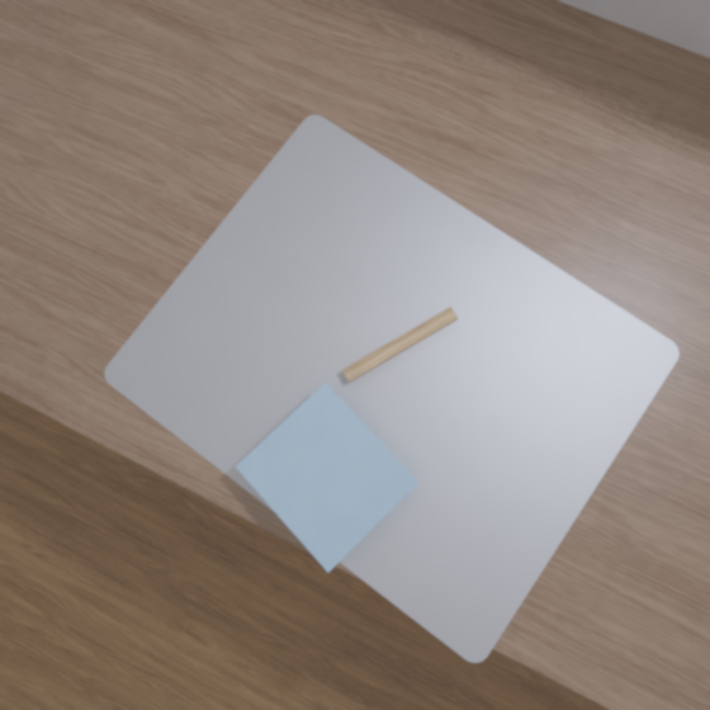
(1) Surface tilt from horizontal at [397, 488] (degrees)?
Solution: 0°
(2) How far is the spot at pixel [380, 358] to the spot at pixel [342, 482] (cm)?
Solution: 15 centimetres
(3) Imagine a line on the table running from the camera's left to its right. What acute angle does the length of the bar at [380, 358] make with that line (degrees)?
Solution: 30°
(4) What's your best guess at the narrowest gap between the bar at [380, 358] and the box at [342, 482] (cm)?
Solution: 2 centimetres
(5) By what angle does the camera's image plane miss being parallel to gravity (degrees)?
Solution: 79°
